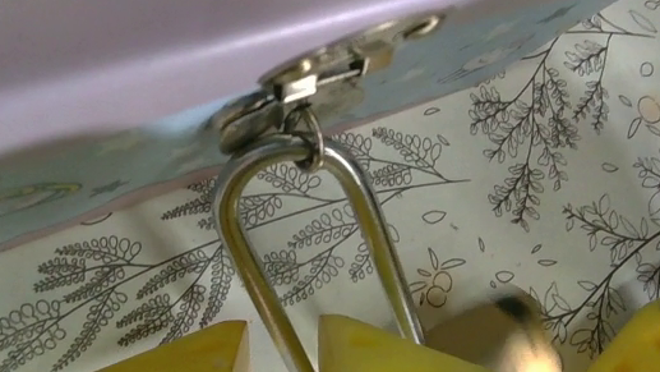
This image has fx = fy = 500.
Alignment to the thin shackle, two components please: lateral and vertical. I need it in centimetres. A rough figure will do. Answer: Left 0 centimetres; up 4 centimetres
